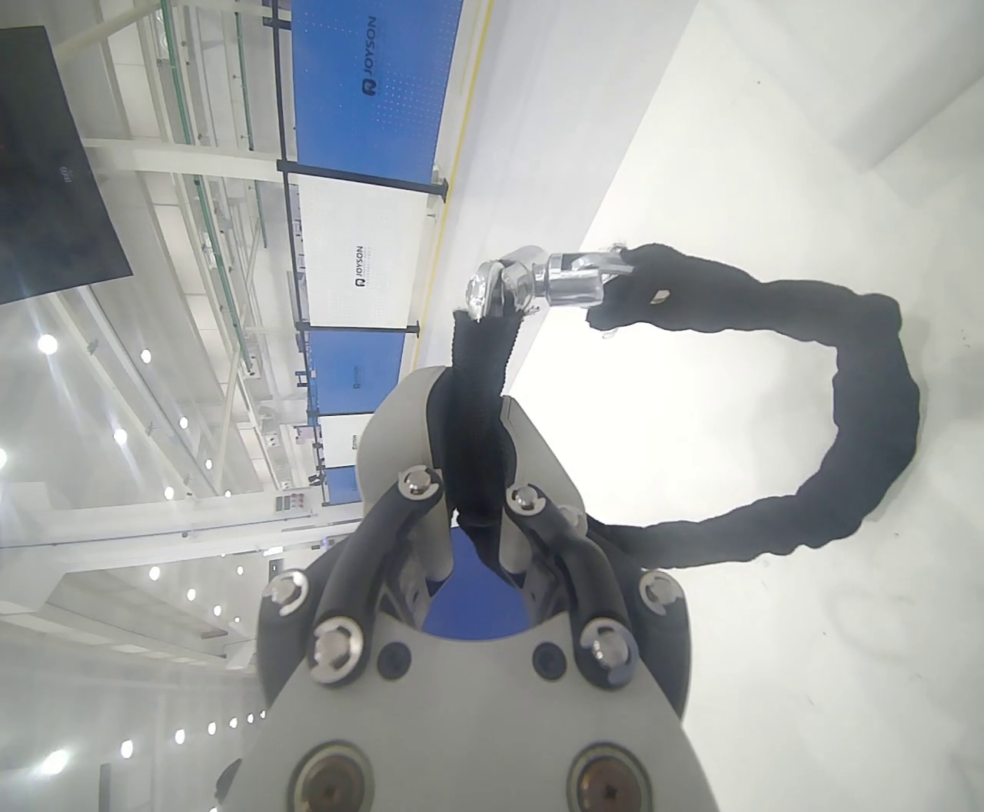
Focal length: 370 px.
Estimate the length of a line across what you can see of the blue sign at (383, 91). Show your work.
Actual span ~ 100.4 cm
Edges: (294, 91), (444, 91)
Span in the image = 444 - 294 = 150 px
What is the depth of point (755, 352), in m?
0.251
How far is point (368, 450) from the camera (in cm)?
10.3
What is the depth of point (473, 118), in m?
2.436
